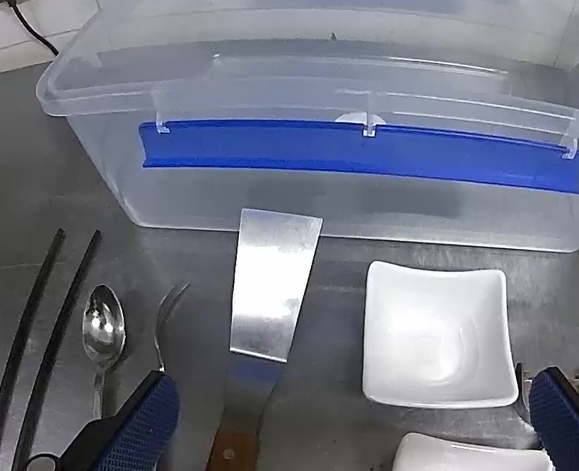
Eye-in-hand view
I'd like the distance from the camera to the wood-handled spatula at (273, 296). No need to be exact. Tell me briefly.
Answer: That's 26 centimetres.
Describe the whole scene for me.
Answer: Several utensils and white dishes are laid out on a dark grey surface in front of a clear plastic box with a blue latch. There are two thin black sticks, a metal spoon, a fork and a flat metal spatula. Dark blue textured gripper fingers show at the lower edges of the view.
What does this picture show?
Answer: It shows a robot gripper's view of kitchen utensils and white dishes on a grey surface, with a clear plastic storage box behind them.
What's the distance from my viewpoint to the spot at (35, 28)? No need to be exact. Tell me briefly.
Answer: The spot at (35, 28) sits about 50 centimetres away.
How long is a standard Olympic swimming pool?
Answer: 50 metres
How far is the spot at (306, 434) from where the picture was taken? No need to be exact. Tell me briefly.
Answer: 22 centimetres.
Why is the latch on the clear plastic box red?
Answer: The latch on the box is blue, not red.
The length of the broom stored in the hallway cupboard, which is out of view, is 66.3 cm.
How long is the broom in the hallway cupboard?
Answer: 66.3 cm
